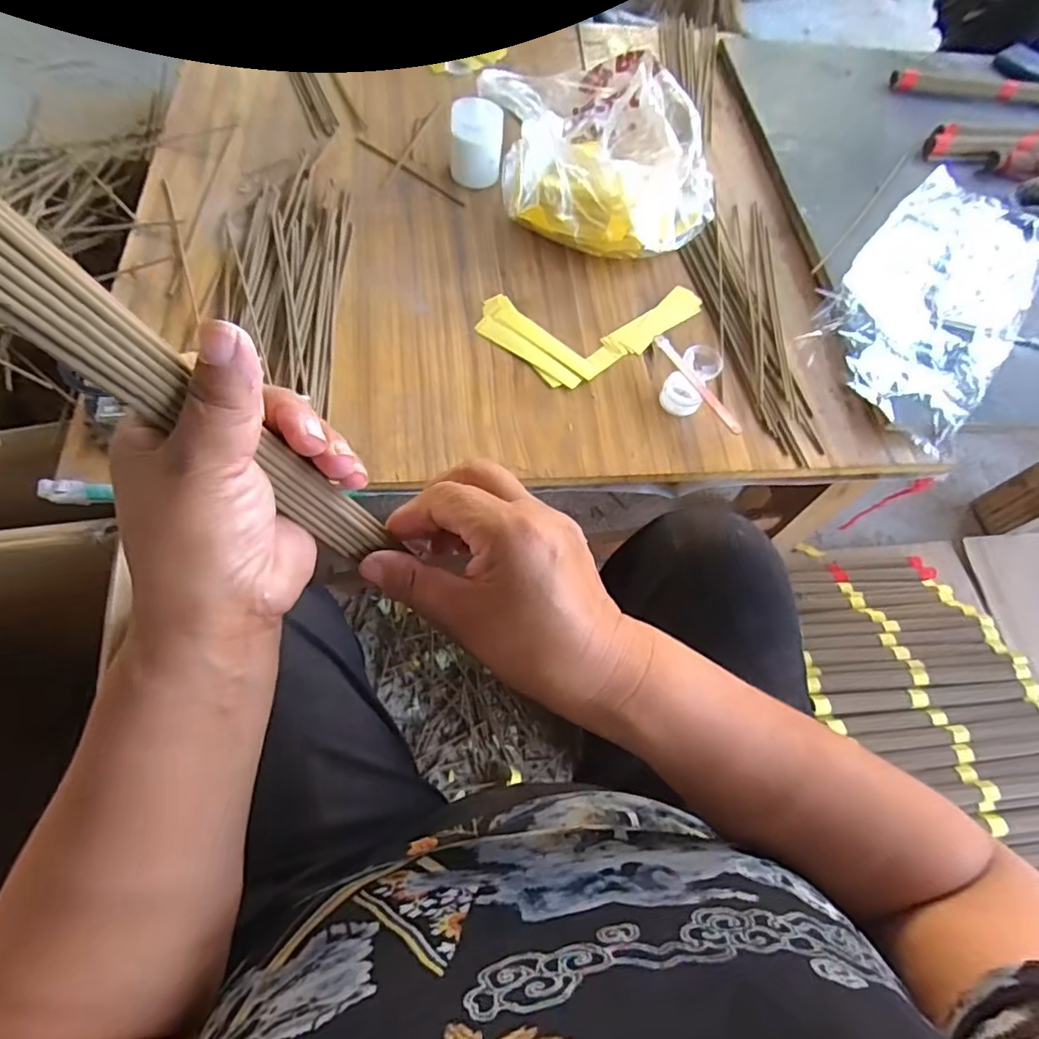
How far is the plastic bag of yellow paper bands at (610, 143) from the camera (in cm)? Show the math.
Opposite edges: (501, 176), (713, 176)
Physical size ~ 23.5 cm
Size in pixels = 713 - 501 = 212 px
Focal length ~ 560 px
Distance from the camera = focal length * physical size / size in pixels = 560 * 23.5 / 212 = 62.1 cm
